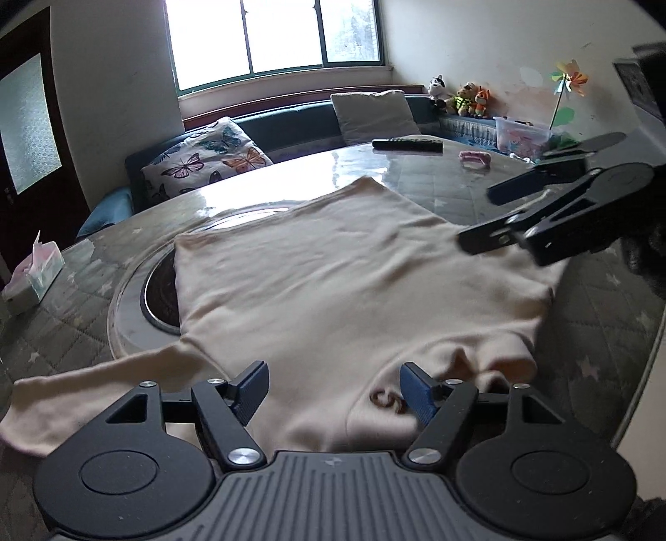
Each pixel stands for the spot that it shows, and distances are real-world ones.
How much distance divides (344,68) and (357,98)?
963mm

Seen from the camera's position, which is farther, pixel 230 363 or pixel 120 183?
pixel 120 183

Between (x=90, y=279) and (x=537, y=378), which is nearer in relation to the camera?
(x=537, y=378)

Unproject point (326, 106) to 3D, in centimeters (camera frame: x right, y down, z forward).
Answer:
(-6.6, -122.3, 179.4)

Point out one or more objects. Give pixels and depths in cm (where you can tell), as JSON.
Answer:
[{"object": "window", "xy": [275, 38]}, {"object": "cream shirt", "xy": [333, 270], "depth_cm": 27.4}, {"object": "table", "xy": [232, 200], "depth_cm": 46.9}]

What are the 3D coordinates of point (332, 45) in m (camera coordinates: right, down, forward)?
(-0.036, -2.337, 2.272)

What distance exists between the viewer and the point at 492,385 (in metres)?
0.155

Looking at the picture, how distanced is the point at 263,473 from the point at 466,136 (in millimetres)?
2432

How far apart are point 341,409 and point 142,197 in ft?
5.827

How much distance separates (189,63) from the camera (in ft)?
6.031

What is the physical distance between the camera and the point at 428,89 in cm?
212.5

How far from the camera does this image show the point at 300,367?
189 mm

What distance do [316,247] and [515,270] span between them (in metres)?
0.193

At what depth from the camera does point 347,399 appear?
16.5 centimetres

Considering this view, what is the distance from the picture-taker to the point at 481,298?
0.222m

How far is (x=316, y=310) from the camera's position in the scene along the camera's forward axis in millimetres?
234

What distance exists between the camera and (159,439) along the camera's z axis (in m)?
0.061

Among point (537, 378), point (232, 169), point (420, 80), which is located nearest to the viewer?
point (537, 378)
